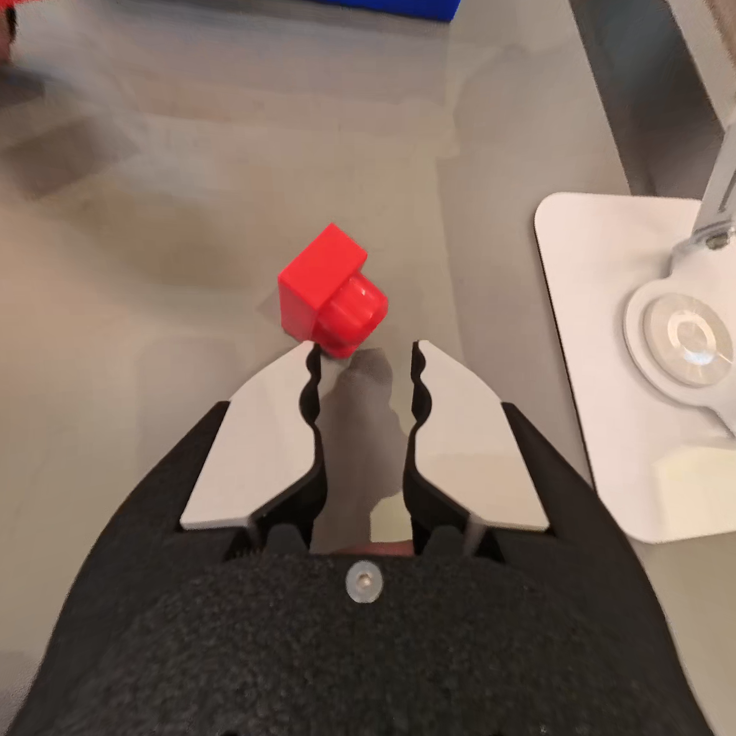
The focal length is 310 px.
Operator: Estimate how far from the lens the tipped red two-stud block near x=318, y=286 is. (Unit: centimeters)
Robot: roughly 11.3cm
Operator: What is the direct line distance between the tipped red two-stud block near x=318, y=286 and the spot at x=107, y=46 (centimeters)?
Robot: roughly 24.8cm
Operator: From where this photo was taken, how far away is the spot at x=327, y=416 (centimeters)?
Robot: roughly 16.5cm
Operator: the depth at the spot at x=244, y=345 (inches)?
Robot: roughly 6.6in
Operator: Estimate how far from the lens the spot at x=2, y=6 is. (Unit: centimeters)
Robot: roughly 14.9cm
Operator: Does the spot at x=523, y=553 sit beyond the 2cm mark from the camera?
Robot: yes
